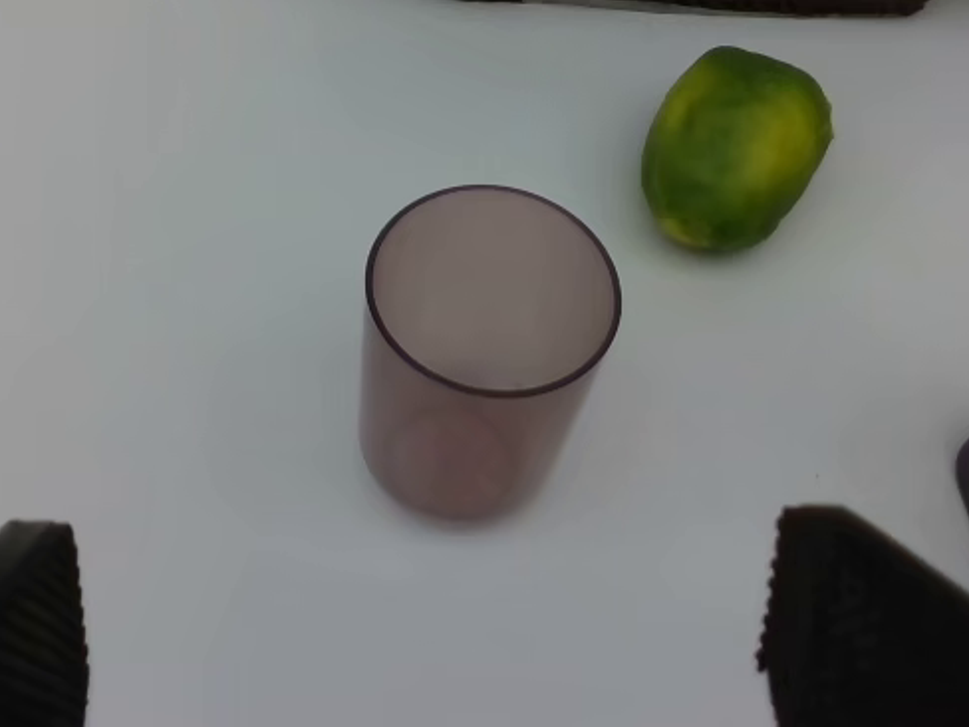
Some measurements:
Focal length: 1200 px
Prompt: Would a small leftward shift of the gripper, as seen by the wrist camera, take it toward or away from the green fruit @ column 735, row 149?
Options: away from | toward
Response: away from

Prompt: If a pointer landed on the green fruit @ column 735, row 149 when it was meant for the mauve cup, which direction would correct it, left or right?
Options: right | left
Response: left

